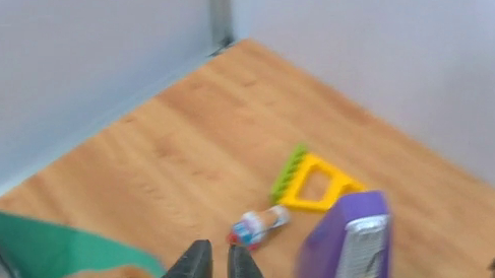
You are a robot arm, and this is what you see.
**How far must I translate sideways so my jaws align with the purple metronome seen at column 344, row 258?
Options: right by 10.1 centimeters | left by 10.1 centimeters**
right by 10.1 centimeters

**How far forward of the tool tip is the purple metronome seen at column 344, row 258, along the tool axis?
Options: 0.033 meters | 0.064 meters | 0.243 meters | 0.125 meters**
0.125 meters

